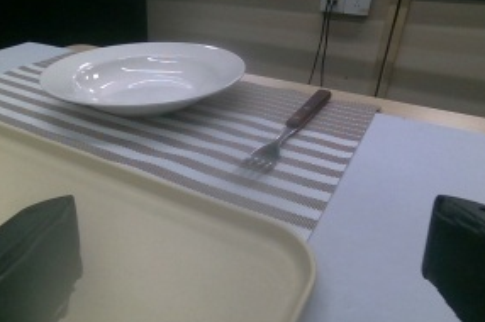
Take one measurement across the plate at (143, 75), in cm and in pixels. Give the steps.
True size ≈ 19.9 cm
Edges: (39, 78), (239, 78)
Size in the image = 239 − 39 = 200 px
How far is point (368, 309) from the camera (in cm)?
18.1
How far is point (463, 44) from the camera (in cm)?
121.6
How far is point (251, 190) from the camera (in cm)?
26.4
